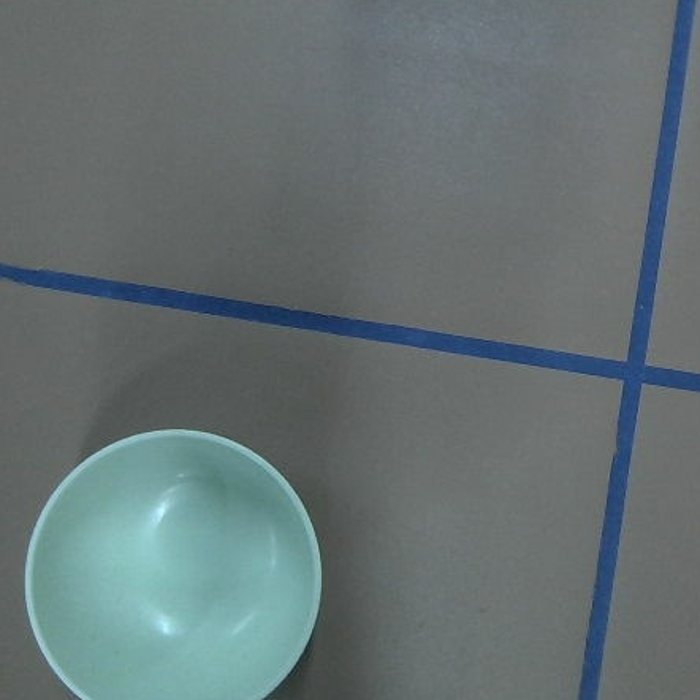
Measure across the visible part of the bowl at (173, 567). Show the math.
Actual size ≈ 13.5 cm
Edges: (26, 565), (319, 565)
Apparent size = 319 − 26 = 293 px
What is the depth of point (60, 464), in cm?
39.0
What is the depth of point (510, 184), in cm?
40.2
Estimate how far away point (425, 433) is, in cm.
39.4
